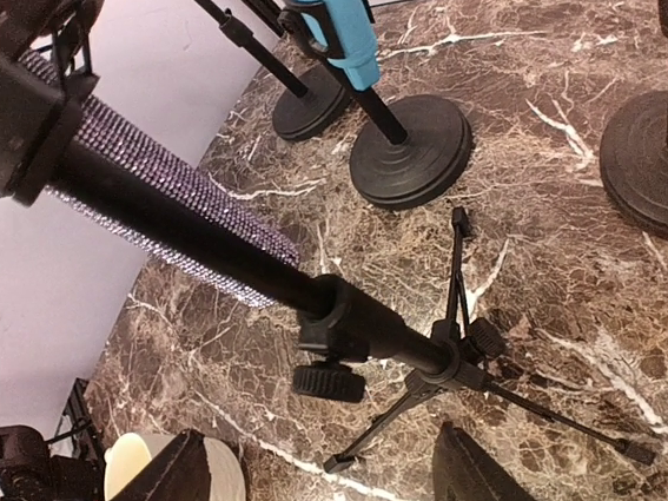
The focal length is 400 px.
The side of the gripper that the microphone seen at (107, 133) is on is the left.
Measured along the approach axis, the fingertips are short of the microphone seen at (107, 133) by 0.061 metres.
